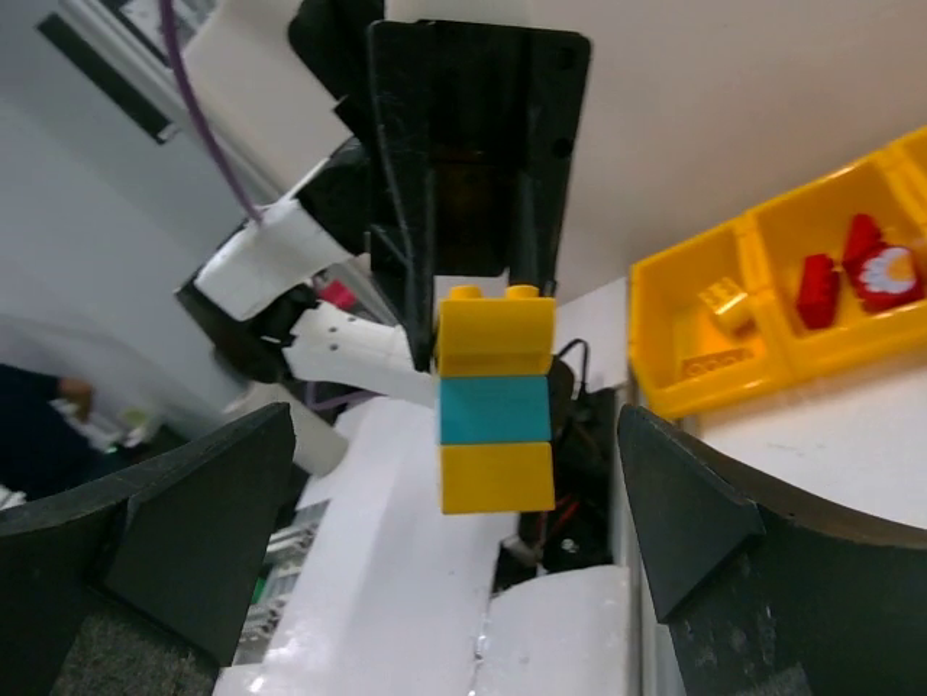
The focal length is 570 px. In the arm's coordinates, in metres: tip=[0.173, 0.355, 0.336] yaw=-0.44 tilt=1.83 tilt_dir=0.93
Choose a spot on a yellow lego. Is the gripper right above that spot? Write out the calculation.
Yellow lego: at (484, 477)
Where the gripper would land: (500, 464)
Error right in the image: about -0.006 m
Error up in the image: about -0.001 m
Image right, in the arm's axes = (cos(yaw), sin(yaw)) = (cos(-0.44), sin(-0.44)) = (0.905, -0.426)
Image up, in the arm's axes = (-sin(yaw), cos(yaw)) = (0.426, 0.905)
Move = error right * image right + error up * image up = -0.006 * (0.905, -0.426) + (-0.001) * (0.426, 0.905) = (-0.006, 0.002) m
Target = tip + move = (0.173, 0.355) + (-0.006, 0.002) = (0.167, 0.357) m
Length of the move = sqrt((-0.006)^2 + 0.002^2) = 0.006 m
Lined up (within 0.02 m)? 0.006 < 0.02, so yes
